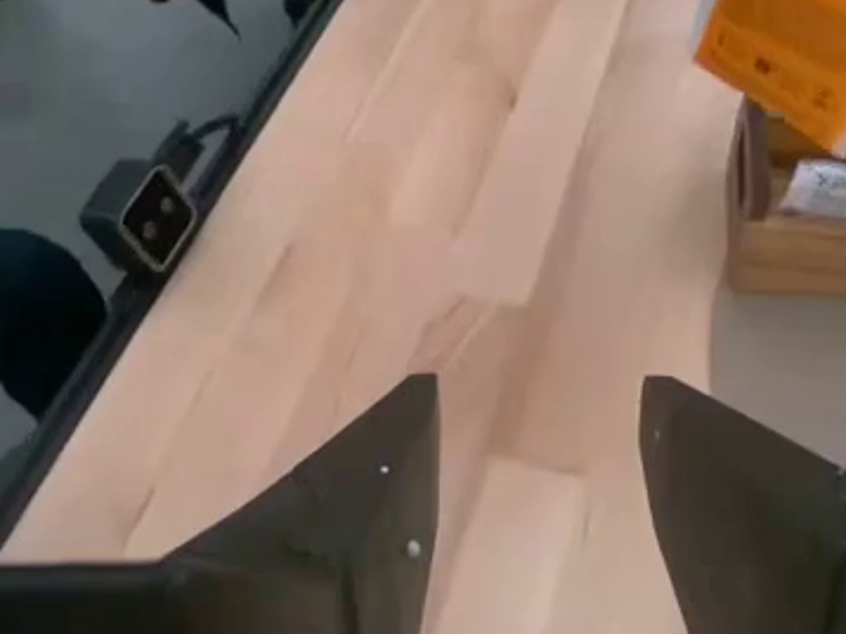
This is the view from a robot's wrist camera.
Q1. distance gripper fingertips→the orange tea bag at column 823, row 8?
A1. about 16.9 centimeters

